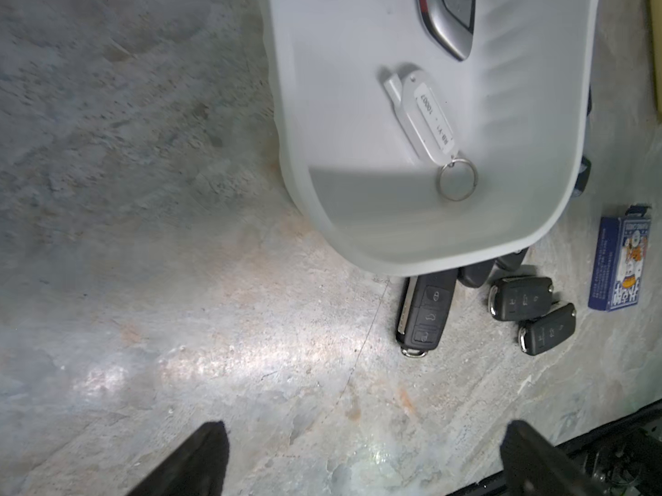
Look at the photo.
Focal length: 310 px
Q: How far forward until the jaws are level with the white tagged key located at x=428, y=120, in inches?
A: 5.3 inches.
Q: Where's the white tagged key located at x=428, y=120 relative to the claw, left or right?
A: Right.
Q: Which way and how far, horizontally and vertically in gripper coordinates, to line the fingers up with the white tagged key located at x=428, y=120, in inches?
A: Right: 1.5 inches / up: 3.0 inches.
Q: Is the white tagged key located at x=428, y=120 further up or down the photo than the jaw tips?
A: Up.
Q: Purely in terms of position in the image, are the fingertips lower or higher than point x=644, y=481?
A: Higher.
